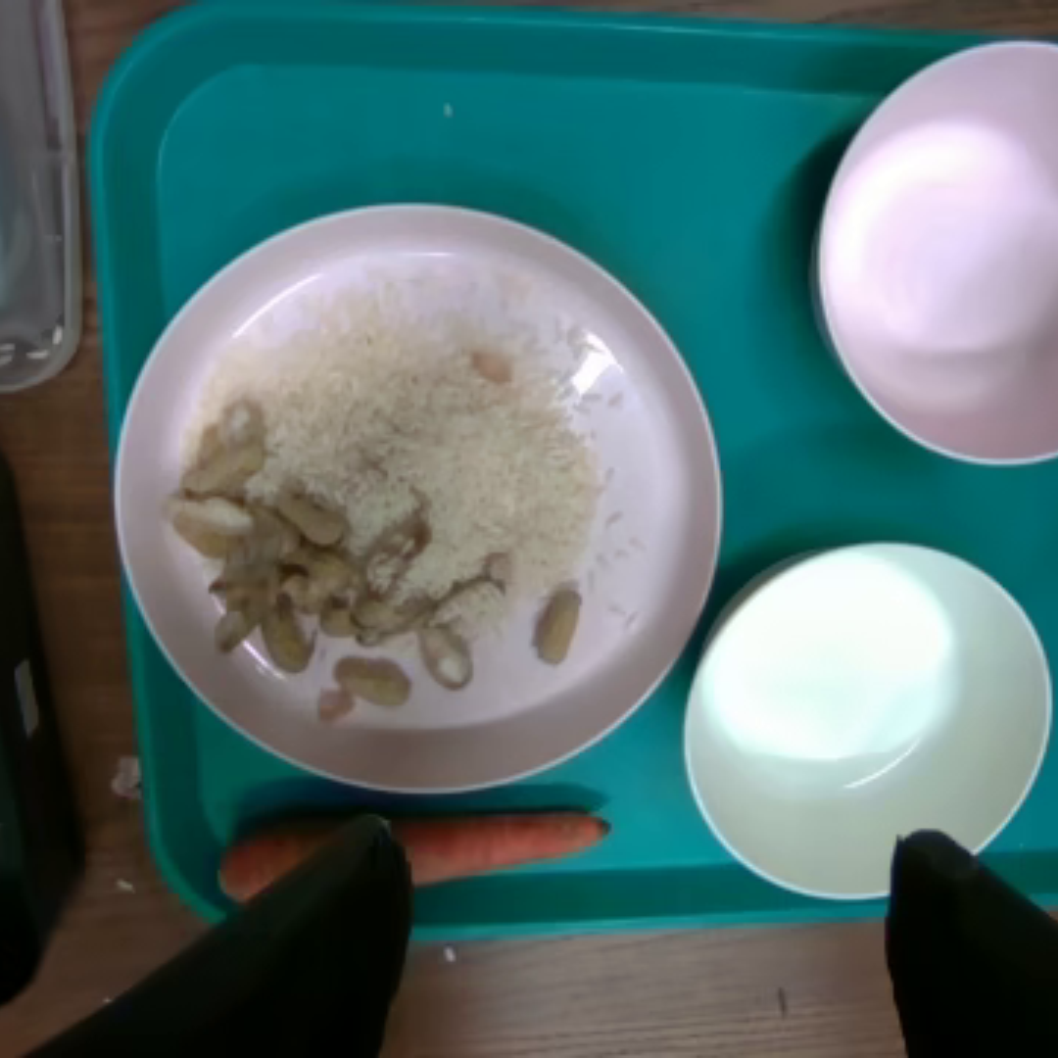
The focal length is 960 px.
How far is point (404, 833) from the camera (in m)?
0.323
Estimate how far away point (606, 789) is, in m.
0.344
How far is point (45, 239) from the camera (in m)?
0.285
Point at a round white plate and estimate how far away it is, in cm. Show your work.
Pixel: (462, 739)
Edges: (116, 499), (718, 499)
Size in pixels = 718 - 116 = 602 px
Real size ≈ 18.5 cm
Depth = focal length * real size / size in pixels = 960 * 18.5 / 602 = 29.5 cm
